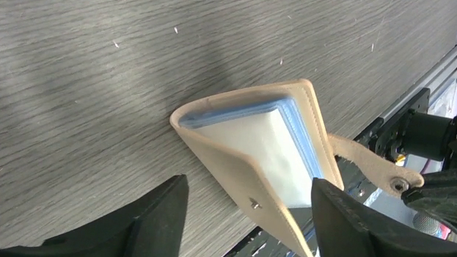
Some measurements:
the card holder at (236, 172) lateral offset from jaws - Left by 6 millimetres
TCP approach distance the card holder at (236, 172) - 16 millimetres
